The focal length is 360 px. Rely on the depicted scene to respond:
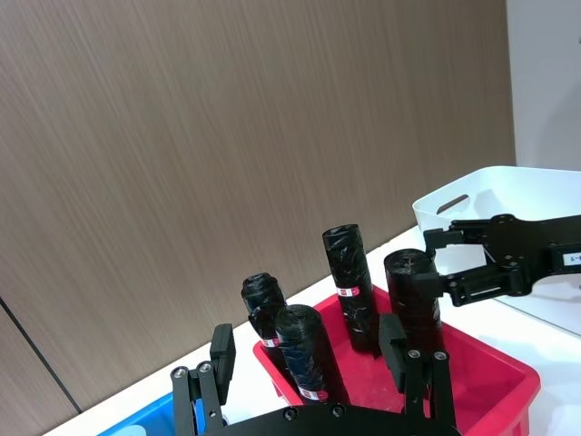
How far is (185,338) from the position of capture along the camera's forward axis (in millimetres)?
556

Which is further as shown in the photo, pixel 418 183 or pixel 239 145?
pixel 418 183

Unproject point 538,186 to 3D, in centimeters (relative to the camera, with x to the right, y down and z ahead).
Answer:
(38.4, -4.1, 55.1)

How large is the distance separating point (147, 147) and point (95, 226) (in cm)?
12.6

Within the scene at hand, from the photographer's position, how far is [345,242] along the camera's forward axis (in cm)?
41.7

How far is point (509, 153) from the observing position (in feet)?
2.74

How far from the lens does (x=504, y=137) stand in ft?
2.67

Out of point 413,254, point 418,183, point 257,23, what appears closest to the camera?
point 413,254

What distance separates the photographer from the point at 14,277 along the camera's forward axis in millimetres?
441

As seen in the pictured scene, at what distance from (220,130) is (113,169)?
0.16m

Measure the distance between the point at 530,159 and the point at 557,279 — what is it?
549 mm

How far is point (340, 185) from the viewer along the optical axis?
25.07 inches

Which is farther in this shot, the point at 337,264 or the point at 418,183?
the point at 418,183

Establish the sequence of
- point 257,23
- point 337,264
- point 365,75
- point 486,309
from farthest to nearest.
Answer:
point 365,75
point 257,23
point 486,309
point 337,264

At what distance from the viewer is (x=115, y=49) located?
450 millimetres

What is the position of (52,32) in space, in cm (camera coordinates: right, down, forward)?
(-28.3, -21.3, 41.9)

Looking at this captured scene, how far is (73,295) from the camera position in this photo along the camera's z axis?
0.47m

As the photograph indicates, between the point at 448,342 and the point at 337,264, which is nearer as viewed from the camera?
the point at 448,342

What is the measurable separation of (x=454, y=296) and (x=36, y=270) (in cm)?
48.2

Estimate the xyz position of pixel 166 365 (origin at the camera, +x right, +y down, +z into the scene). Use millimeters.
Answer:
(-194, 237, 551)

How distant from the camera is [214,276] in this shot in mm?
561

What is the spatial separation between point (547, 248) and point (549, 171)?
364 millimetres

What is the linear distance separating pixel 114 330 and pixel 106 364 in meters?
0.05
